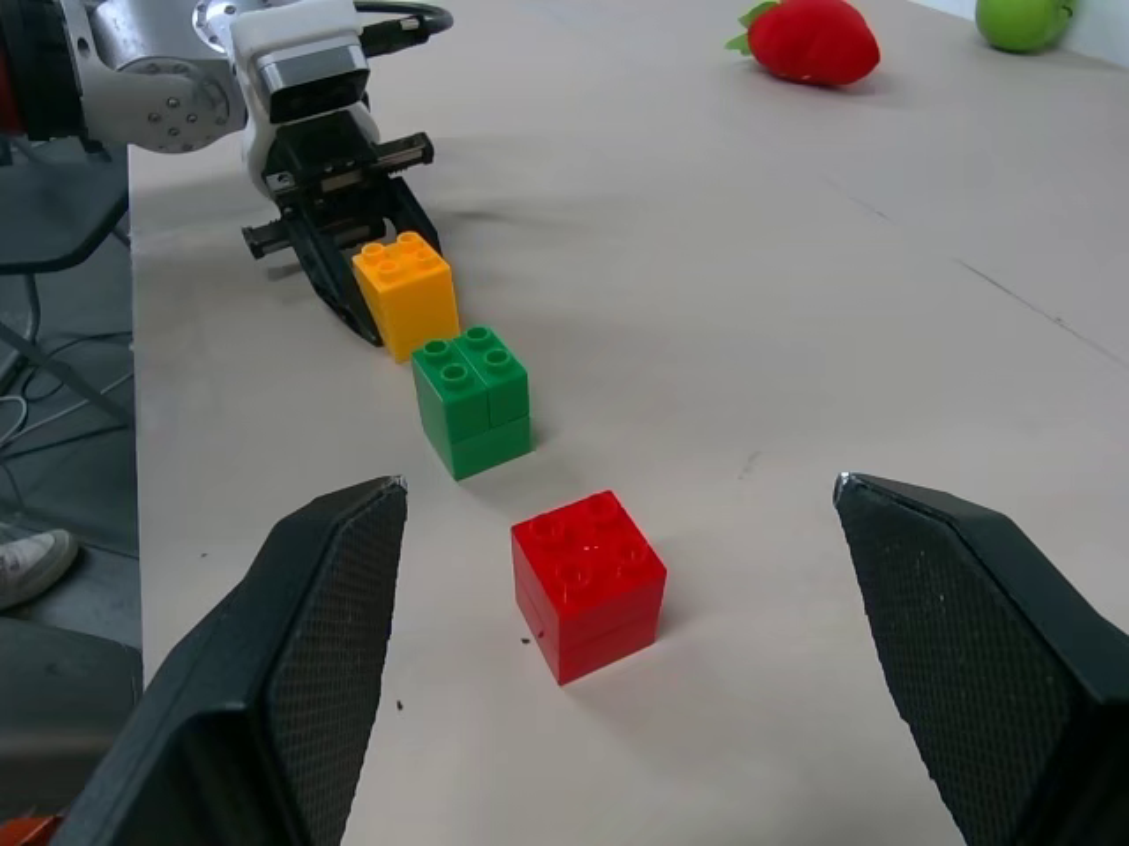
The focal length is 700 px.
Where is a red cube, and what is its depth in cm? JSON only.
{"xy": [590, 582], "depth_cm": 16.6}
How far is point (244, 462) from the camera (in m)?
0.246
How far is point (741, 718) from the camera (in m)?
0.175
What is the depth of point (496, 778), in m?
0.166
